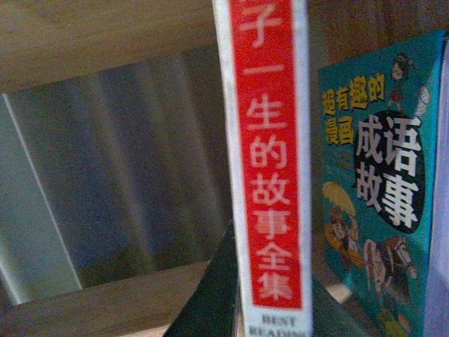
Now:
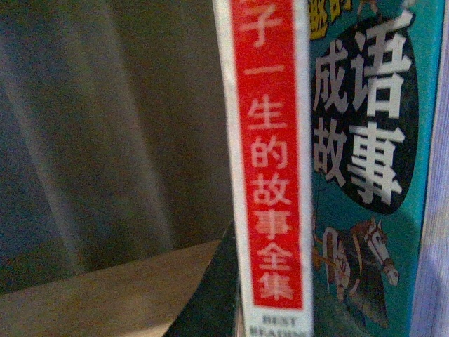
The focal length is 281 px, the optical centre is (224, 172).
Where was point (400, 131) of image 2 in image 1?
[415, 185]
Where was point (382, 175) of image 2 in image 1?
[405, 209]
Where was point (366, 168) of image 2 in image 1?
[395, 203]
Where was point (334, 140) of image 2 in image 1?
[373, 180]
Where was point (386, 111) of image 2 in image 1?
[407, 171]
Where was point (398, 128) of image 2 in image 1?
[414, 183]
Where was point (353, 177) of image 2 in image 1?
[386, 207]
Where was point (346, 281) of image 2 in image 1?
[382, 277]
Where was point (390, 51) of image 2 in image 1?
[408, 136]
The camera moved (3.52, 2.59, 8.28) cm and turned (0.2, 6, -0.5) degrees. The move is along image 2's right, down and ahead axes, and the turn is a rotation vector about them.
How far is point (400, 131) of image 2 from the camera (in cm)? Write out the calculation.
Match in image 1: (415, 185)
Lens distortion: small
Without the rotation = (415, 185) rotated by (-0.2, -6, 0.5) degrees = (375, 187)
Shift in y = 187 − 131 = 56 px
Pixels from centre = 187 − 172 = 15 px
Depth = (focal length × move down − pixels from centre × move ahead) ÷ shift = (281 × 2.59 − 15 × 8.28) ÷ 56 = (727.79 − 124.2) ÷ 56 = 603.59 ÷ 56 = 10.8 cm
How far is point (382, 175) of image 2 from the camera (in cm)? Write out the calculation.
Match in image 1: (405, 209)
Lens distortion: small
Without the rotation = (405, 209) rotated by (-0.2, -6, 0.5) degrees = (366, 209)
Shift in y = 209 − 175 = 34 px
Pixels from centre = 209 − 172 = 37 px
Depth = (focal length × move down − pixels from centre × move ahead) ÷ shift = (281 × 2.59 − 37 × 8.28) ÷ 34 = (727.79 − 306.36) ÷ 34 = 421.43 ÷ 34 = 12.4 cm
